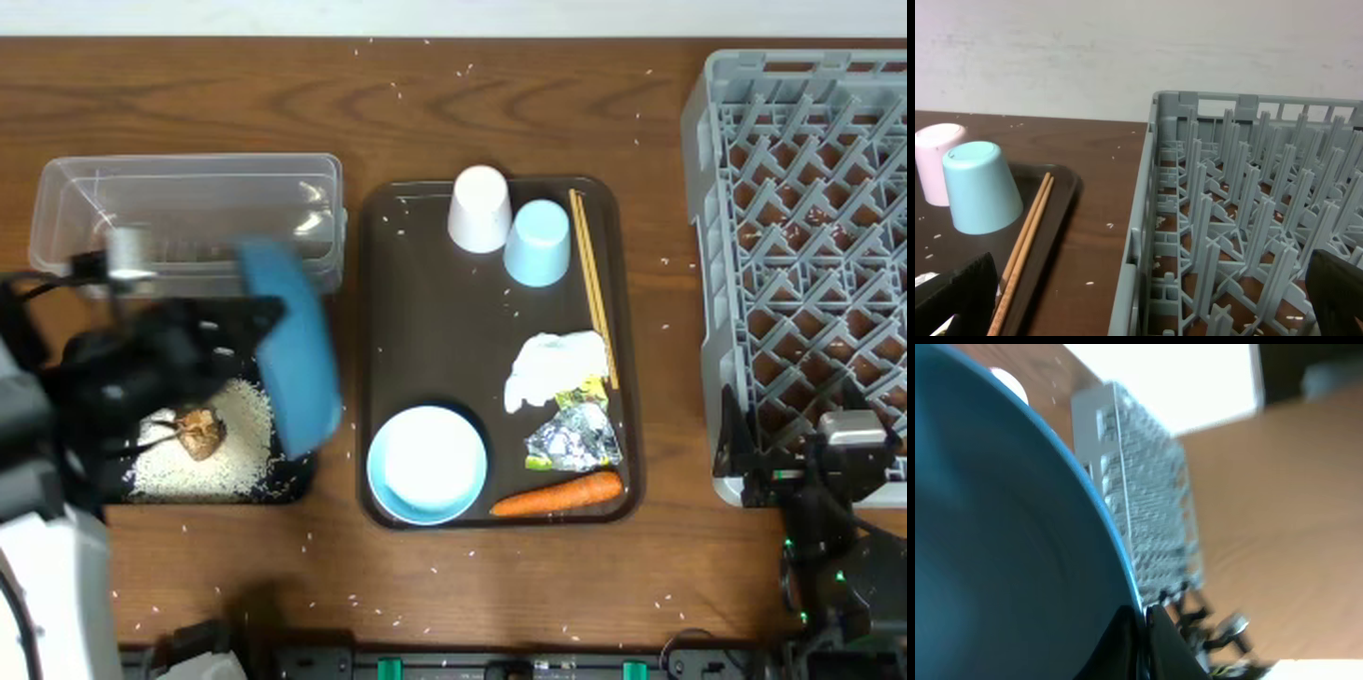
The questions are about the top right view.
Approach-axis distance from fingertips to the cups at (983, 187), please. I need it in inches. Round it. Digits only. 8
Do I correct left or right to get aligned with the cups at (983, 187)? left
